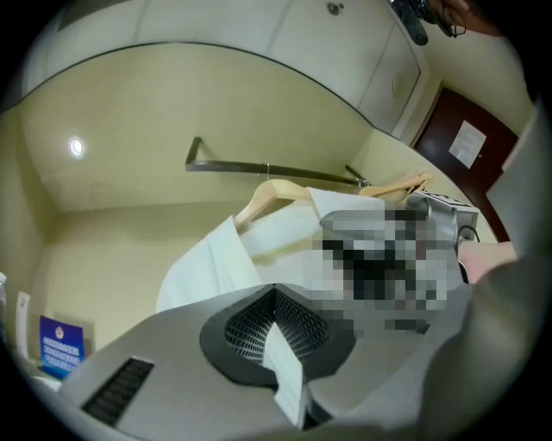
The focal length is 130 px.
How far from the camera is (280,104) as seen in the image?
1.209ft

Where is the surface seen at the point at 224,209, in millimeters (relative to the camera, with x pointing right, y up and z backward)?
(-229, 44, -566)

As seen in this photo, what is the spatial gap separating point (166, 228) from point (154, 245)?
81 millimetres

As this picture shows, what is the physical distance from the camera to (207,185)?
506 millimetres

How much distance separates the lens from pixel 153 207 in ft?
1.477

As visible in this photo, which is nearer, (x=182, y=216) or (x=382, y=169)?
(x=182, y=216)

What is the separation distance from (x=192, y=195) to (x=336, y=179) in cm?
59.8

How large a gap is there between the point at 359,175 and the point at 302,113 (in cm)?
48.2

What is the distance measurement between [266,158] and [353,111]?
477 mm

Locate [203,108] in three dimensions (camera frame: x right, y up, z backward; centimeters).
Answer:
(-22.1, 34.7, -29.9)

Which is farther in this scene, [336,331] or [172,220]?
[172,220]

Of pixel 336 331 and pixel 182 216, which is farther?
pixel 182 216

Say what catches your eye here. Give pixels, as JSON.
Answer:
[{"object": "hanger", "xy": [271, 194]}]

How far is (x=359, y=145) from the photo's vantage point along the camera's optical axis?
615 millimetres

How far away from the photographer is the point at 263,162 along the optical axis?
0.524 meters

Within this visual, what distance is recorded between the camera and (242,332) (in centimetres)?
6.3

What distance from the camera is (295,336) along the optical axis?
73mm

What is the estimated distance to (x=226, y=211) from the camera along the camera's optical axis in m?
0.563
